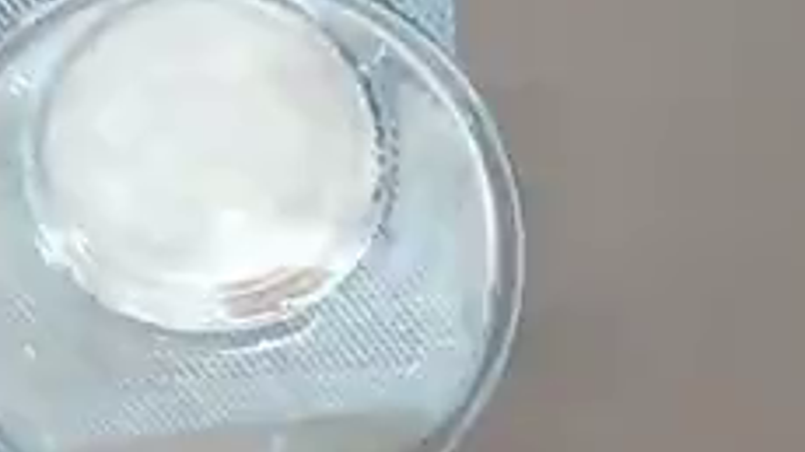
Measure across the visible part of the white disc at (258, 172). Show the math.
True span ≈ 7.7 cm
Opposite edges: (41, 126), (376, 198)
Span in pixels = √((376 − 41)² + (198 − 126)²) = 343 px
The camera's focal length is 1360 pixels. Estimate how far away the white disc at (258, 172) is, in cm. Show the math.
Distance from the camera = focal length × true span / span in pixels = 1360 × 7.7 / 343 = 30.5 cm
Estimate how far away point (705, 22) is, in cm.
45.4
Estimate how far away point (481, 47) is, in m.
0.445
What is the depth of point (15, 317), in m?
0.313
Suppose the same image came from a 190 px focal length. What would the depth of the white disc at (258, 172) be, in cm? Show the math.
Distance from the camera = focal length × true span / span in pixels = 190 × 7.7 / 343 = 4.3 cm
